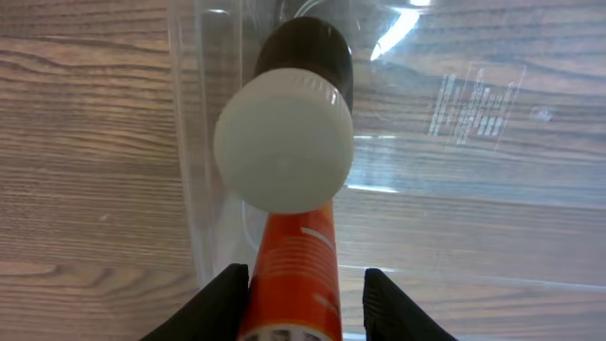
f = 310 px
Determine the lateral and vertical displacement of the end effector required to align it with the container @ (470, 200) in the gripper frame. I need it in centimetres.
Right by 10.7 cm, down by 3.1 cm
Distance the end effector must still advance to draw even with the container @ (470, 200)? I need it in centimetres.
Roughly 9.7 cm
